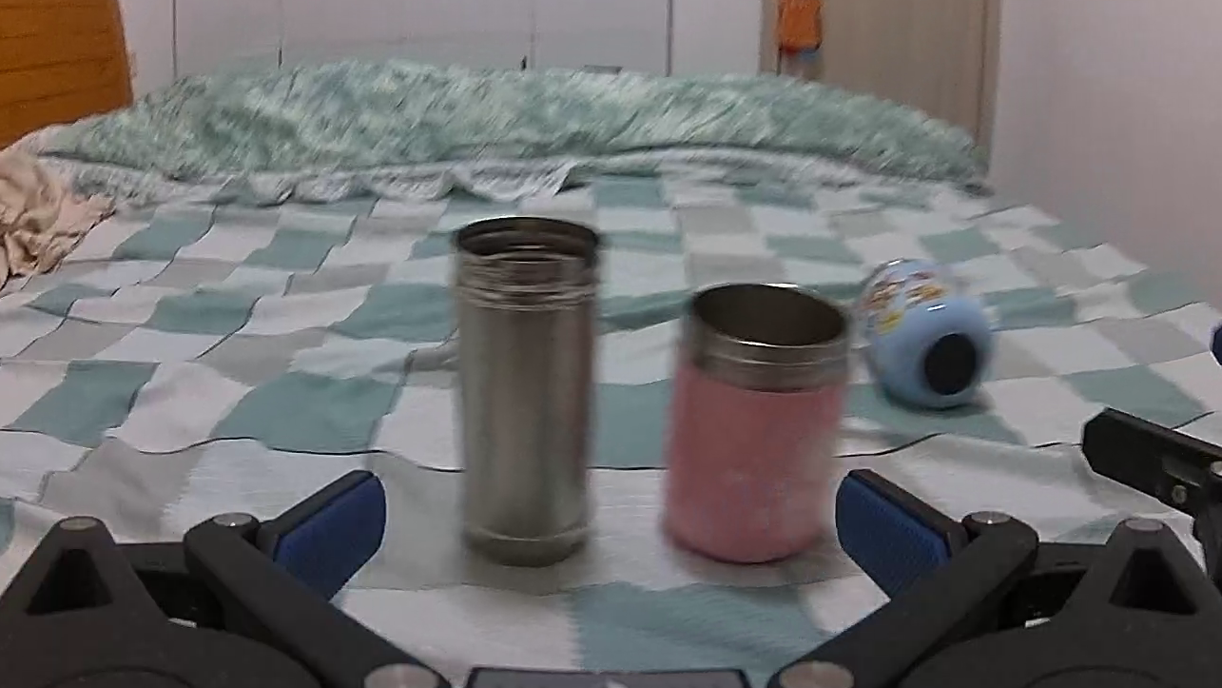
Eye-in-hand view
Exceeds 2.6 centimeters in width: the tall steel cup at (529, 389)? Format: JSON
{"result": true}
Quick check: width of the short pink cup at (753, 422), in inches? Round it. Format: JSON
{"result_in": 3}
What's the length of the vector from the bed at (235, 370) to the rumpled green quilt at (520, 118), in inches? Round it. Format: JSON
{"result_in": 30}
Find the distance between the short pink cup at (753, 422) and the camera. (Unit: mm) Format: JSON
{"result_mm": 285}
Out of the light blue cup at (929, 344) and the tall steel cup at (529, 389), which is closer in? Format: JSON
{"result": "tall steel cup"}
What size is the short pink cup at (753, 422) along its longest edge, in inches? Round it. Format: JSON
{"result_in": 5}
